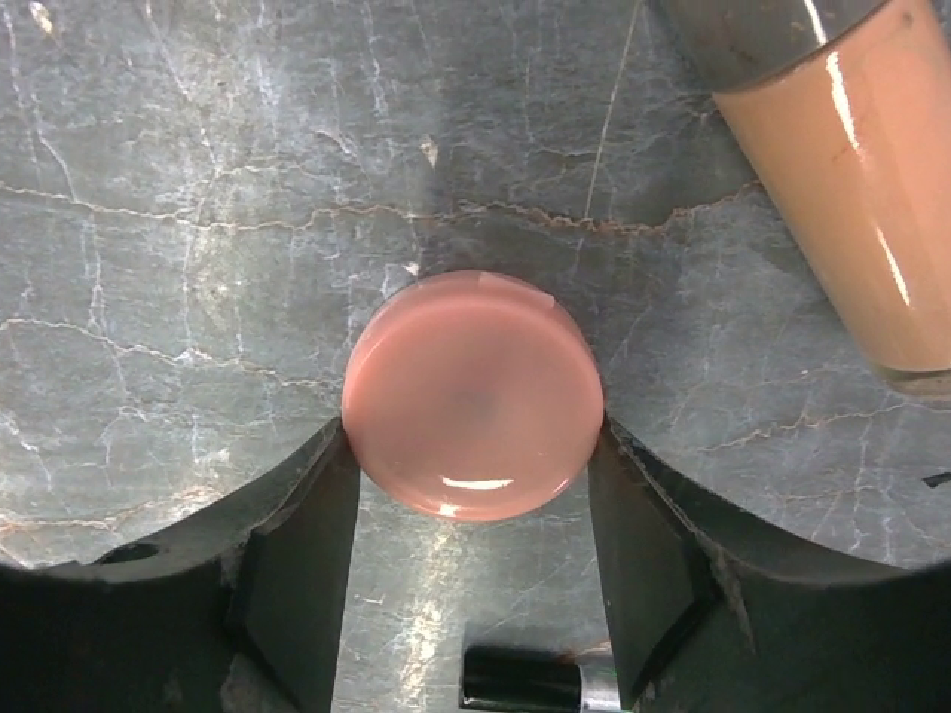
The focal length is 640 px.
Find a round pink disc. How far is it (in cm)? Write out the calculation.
Location: (474, 394)
Opposite edges: (347, 365), (600, 428)
Span in the image = sqrt((600 - 347)^2 + (428 - 365)^2) = 261 px
Real span ≈ 5.2 cm
Distance = focal length * real span / span in the image = 640 * 5.2 / 261 = 12.8 cm
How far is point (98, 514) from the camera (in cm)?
16.5
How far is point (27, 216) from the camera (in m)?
0.13
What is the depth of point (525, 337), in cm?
12.4
